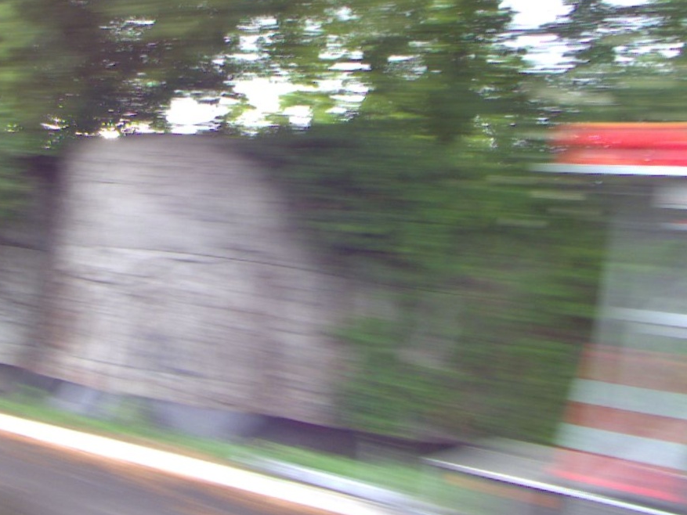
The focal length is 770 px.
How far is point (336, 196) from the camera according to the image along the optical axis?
989 centimetres

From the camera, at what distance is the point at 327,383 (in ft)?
33.8

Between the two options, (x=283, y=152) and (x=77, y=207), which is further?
(x=77, y=207)

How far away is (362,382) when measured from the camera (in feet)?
34.2

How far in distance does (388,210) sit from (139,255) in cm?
329

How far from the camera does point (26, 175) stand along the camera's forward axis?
11.9 meters

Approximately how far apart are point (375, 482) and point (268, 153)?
4.30m

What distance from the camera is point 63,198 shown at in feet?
37.4

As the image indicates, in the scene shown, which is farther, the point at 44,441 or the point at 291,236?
the point at 291,236

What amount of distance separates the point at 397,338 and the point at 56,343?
4812 millimetres

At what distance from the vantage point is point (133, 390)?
9695mm

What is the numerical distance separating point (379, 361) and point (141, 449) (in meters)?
3.85

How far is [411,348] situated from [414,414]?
0.86m

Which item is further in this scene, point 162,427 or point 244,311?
point 244,311

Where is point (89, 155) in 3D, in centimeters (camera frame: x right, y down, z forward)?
(-358, -141, 1065)

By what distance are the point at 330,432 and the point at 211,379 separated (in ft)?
5.33

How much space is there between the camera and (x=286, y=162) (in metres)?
9.68

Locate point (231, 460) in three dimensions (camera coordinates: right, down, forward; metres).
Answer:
(-1.11, 1.95, 7.54)

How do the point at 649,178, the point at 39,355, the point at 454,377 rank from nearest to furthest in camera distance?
1. the point at 649,178
2. the point at 454,377
3. the point at 39,355

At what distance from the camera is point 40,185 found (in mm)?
12088

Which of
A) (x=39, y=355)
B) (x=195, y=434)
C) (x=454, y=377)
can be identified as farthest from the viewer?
(x=39, y=355)

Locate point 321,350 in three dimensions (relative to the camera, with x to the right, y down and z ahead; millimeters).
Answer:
(-300, 1183, 10269)

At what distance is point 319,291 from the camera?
1027cm
